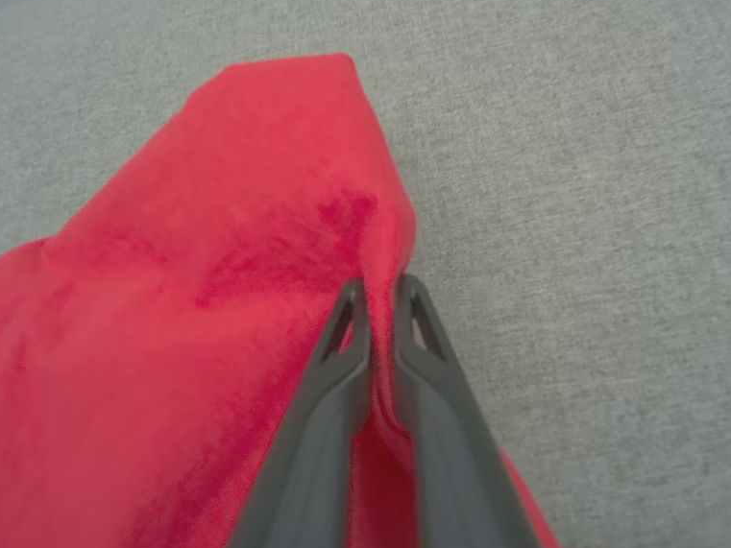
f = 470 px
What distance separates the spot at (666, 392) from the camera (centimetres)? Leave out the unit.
12.9
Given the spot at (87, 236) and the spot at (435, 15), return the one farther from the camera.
spot at (435, 15)
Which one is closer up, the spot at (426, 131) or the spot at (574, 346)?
spot at (574, 346)
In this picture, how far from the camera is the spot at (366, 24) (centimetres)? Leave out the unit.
19.3
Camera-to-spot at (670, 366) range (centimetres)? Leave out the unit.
13.1
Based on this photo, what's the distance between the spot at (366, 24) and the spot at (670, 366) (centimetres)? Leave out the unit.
16.6
